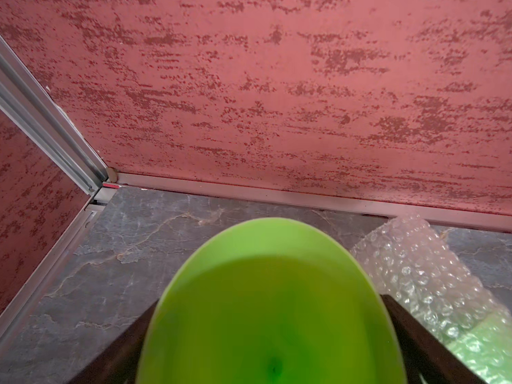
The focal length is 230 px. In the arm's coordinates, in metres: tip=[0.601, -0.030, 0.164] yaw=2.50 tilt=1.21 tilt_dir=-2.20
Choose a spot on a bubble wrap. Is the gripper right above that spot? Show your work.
Bubble wrap: at (409, 262)
Going straight down, the gripper lands at: (279, 357)
Error right in the image ≈ 0.093 m
Error up in the image ≈ 0.039 m
Image right, in the arm's axes = (cos(yaw), sin(yaw)) = (cos(2.50), sin(2.50)) = (-0.801, 0.598)
Image up, in the arm's axes = (-sin(yaw), cos(yaw)) = (-0.598, -0.801)
Move = error right * image right + error up * image up = 0.093 * (-0.801, 0.598) + 0.039 * (-0.598, -0.801) = (-0.098, 0.024) m
Target = tip + move = (0.601, -0.030) + (-0.098, 0.024) = (0.503, -0.006) m
Length of the move = sqrt((-0.098)^2 + 0.024^2) = 0.101 m
Lined up (within 0.02 m)? 0.101 >= 0.02, so no
